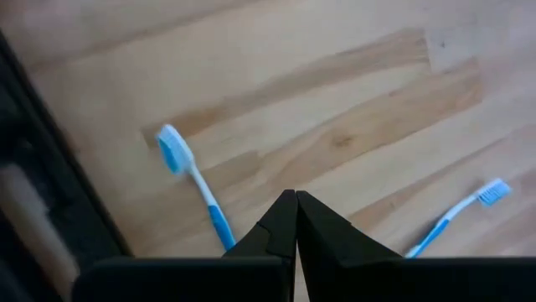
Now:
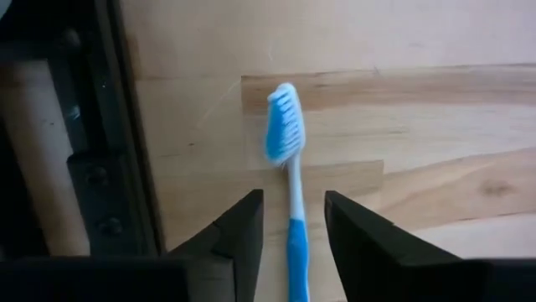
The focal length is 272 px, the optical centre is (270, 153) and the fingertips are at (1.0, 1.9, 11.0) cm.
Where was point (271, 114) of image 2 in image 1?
[162, 147]
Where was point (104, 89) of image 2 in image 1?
[55, 167]
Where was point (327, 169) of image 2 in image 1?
[220, 167]
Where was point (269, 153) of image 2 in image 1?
[171, 169]
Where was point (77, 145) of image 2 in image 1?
[50, 204]
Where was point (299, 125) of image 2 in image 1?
[184, 147]
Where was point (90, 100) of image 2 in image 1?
[49, 176]
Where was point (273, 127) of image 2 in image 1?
[167, 154]
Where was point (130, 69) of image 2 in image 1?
[68, 149]
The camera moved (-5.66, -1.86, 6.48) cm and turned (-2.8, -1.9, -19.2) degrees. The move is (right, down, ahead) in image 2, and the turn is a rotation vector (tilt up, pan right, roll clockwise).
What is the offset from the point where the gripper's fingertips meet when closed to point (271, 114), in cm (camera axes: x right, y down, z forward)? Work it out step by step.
Match in image 1: (162, 147)
Lens distortion: small
Without the rotation = (162, 147) rotated by (2.8, 1.9, 19.2) degrees = (182, 101)
Shift in x = 182 - 271 = -89 px
Pixels from centre = 182 - 270 = -88 px
Depth = (focal length · move right - pixels from centre · move ahead) / shift = (272 · (-5.66) - (-88) · 6.48) / (-89) = (-1539.52 - (-570.24)) / (-89) = -969.28 / (-89) = 10.9 cm
Right of the camera = (x - centre x) · depth / focal length = (271 - 270) · 10.9 / 272 = 0.0 cm
Down from the camera = (y - centre y) · depth / focal length = (114 - 153) · 10.9 / 272 = -1.6 cm
Offset = (right, down, depth) - fingertips = (0.0, -1.6, 10.9) - (1.0, 1.9, 11.0) = (-1.0, -3.5, -0.1) cm
Between the fingers? no
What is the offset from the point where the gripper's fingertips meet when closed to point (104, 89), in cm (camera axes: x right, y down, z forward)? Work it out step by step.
Match in image 1: (55, 167)
Lens distortion: small, but the shift is too small to rely on once the turn is undone
Depth ≈ 9.5 cm
Right of the camera = (x - centre x) · depth / focal length = (104 - 270) · 9.5 / 272 = -5.8 cm
Down from the camera = (y - centre y) · depth / focal length = (89 - 153) · 9.5 / 272 = -2.2 cm
Offset = (right, down, depth) - fingertips = (-5.8, -2.2, 9.5) - (1.0, 1.9, 11.0) = (-6.8, -4.1, -1.5) cm
Between the fingers? no
